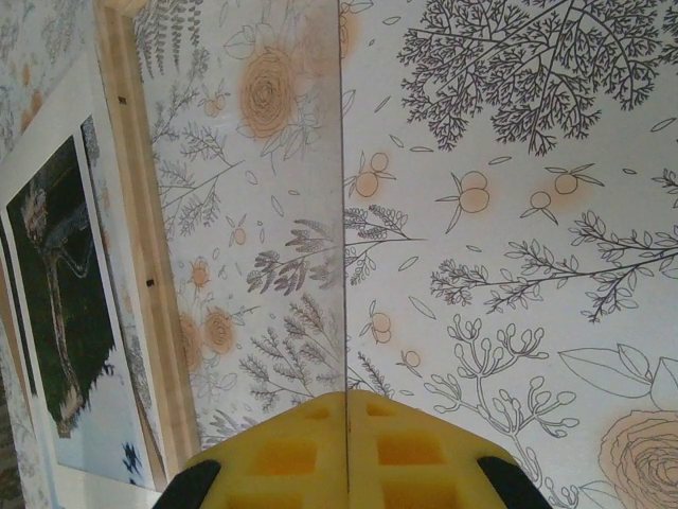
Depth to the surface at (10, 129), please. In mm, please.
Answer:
around 457 mm
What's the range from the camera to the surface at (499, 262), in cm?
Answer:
around 14.8 cm
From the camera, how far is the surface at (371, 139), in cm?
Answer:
around 17.5 cm
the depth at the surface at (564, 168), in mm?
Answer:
around 132 mm
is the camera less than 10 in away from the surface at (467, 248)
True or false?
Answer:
true
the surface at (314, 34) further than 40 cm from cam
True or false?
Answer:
false
